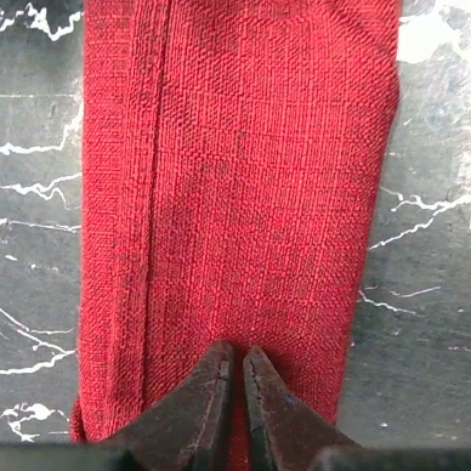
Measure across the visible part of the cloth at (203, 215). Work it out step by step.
Real span ≈ 8.2 cm
Edge pixels: (83, 212), (370, 221)
Apparent span = √((370 − 83)² + (221 − 212)²) = 287 px
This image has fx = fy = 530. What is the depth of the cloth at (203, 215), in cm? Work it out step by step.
Depth = focal length × real span ÷ apparent span = 530 × 8.2 ÷ 287 = 15.1 cm
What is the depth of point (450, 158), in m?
0.144
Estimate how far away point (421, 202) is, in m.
0.149
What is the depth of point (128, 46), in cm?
13.9
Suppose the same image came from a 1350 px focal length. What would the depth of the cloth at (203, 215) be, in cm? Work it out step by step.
Depth = focal length × real span ÷ apparent span = 1350 × 8.2 ÷ 287 = 38.6 cm
